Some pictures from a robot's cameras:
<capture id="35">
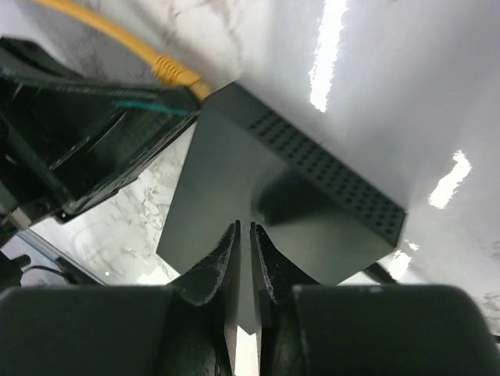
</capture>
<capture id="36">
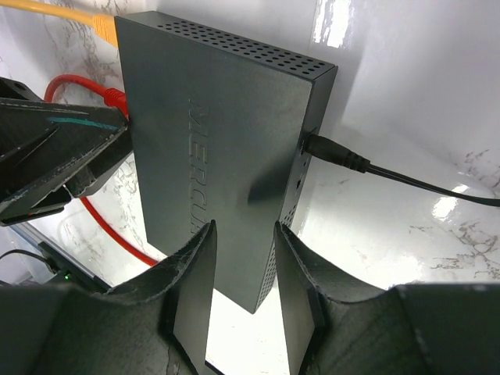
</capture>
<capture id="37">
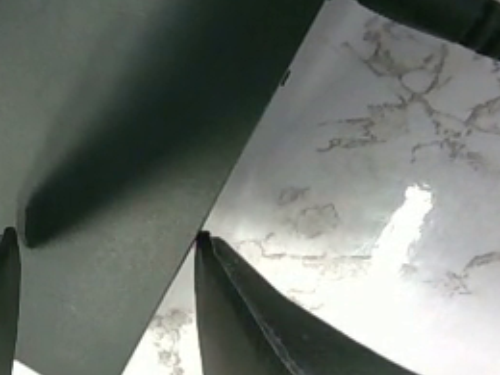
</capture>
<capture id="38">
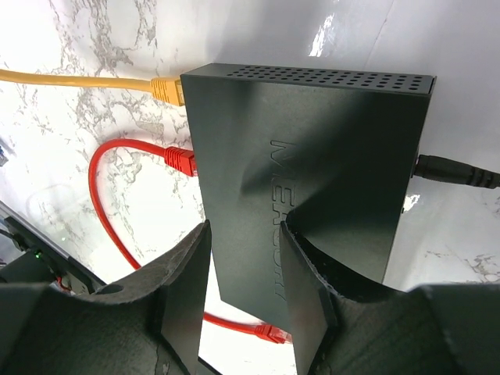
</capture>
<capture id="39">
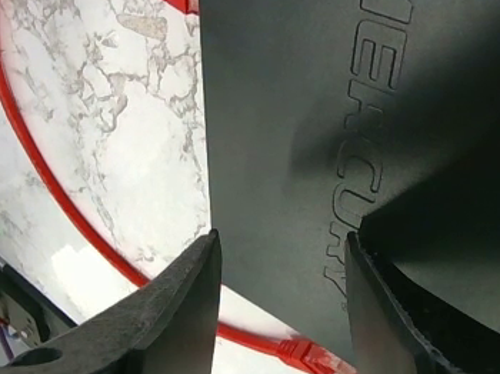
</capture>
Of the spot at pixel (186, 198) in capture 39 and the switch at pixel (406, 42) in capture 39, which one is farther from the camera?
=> the spot at pixel (186, 198) in capture 39
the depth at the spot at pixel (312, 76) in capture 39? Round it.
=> 5 in
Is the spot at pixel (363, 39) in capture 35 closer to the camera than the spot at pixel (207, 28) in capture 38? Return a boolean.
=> true
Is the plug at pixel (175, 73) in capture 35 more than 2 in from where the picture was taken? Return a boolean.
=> true
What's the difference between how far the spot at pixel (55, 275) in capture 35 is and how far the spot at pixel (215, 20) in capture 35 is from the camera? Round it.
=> 20 in
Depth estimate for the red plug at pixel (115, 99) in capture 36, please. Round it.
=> 7 in
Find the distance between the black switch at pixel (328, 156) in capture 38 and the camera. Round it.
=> 5 in
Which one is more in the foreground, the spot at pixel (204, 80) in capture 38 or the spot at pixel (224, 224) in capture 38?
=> the spot at pixel (204, 80) in capture 38
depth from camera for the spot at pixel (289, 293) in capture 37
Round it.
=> 7 in
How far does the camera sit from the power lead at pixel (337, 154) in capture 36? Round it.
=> 5 in
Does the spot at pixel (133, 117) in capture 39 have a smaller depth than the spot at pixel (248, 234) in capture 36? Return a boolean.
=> false
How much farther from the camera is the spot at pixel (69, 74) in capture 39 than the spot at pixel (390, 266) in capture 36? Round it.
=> 4 in
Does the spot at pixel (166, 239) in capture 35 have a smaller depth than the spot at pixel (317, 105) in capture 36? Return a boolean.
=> false
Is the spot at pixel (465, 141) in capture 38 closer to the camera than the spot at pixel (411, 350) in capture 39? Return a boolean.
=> false
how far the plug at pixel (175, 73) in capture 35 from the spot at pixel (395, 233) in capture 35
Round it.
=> 5 in
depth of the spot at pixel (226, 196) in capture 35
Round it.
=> 6 in
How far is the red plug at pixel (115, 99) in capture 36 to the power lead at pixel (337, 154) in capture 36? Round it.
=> 6 in
